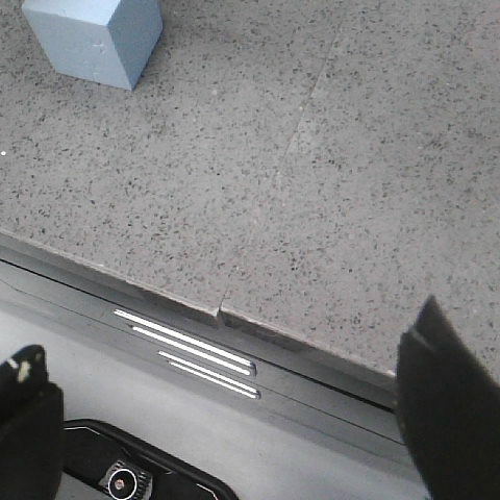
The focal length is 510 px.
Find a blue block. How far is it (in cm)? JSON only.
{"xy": [97, 41], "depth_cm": 31.7}
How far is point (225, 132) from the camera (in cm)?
33.6
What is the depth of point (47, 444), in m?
0.109
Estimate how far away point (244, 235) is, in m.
0.306
